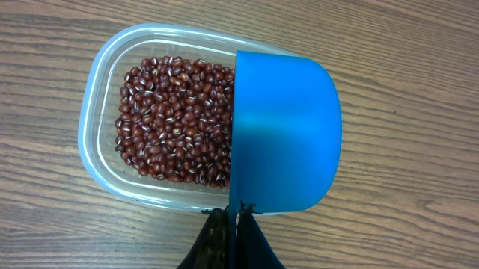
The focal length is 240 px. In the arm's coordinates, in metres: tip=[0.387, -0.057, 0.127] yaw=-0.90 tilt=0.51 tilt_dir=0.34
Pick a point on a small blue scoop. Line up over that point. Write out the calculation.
Small blue scoop: at (287, 109)
Where the gripper would land: (217, 185)
Offset right in the picture ≈ 0.020 m
Offset up in the picture ≈ 0.046 m
Picture right, in the arm's axes = (cos(yaw), sin(yaw)) = (cos(-0.90), sin(-0.90)) = (0.622, -0.783)
Picture up, in the arm's axes = (-sin(yaw), cos(yaw)) = (0.783, 0.622)
Move = offset right × picture right + offset up × picture up = 0.020 × (0.622, -0.783) + 0.046 × (0.783, 0.622) = (0.048, 0.013) m
Target = tip + move = (0.387, -0.057) + (0.048, 0.013) = (0.435, -0.044) m
Length of the move = √(0.048² + 0.013²) = 0.050 m
Lined up before the move (within 0.02 m)? 0.050 ≥ 0.02, so no
